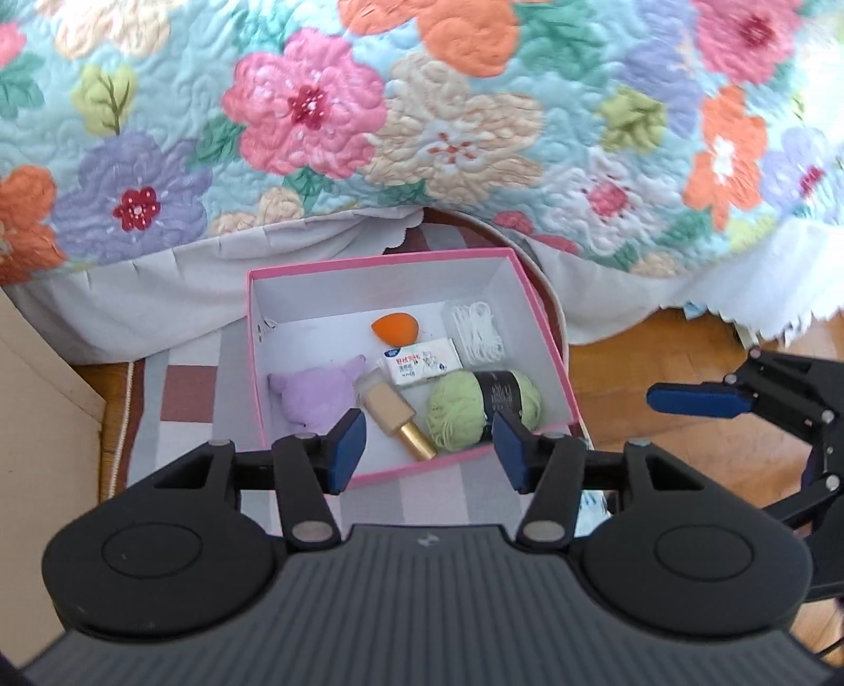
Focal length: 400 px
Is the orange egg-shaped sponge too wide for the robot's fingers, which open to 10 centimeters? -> No.
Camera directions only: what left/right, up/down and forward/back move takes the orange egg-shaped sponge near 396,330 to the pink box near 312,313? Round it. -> Left by 10 centimeters, up by 2 centimeters, forward by 0 centimeters.
